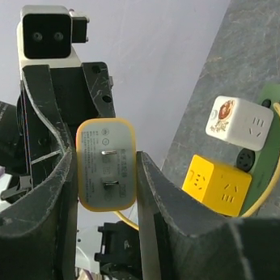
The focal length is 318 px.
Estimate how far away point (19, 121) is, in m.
0.320
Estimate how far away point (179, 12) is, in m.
0.759
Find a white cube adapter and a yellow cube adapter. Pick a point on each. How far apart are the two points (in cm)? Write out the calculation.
White cube adapter: at (239, 124), depth ≈ 39.1 cm
Yellow cube adapter: at (217, 183), depth ≈ 39.8 cm
Offset in the image plane ≈ 7.9 cm
Depth offset = 39.8 - 39.1 = 0.7 cm
Distance = √(offset in the image plane² + depth offset²) = √(7.9² + 0.7²) = 7.9 cm
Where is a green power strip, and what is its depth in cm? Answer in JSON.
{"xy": [271, 131], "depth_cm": 40.6}
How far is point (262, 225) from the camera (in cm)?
3.4
